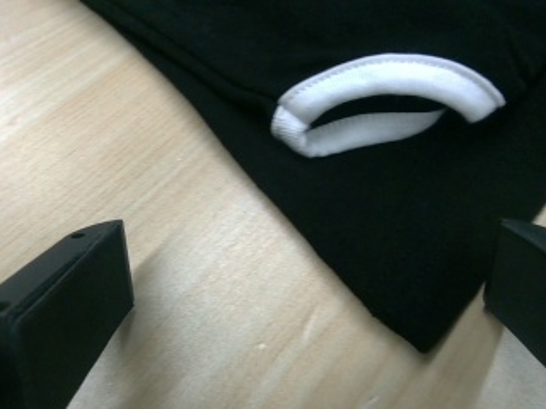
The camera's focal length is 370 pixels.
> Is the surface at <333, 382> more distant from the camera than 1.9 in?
Yes.
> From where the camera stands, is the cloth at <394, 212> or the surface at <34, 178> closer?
cloth at <394, 212>
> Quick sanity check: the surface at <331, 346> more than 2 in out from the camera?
Yes.
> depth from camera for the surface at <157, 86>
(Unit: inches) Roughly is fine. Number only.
5
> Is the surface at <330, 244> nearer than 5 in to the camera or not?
Yes.
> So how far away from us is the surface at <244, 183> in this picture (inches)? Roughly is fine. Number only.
4
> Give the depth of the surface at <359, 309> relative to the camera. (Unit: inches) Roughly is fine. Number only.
4
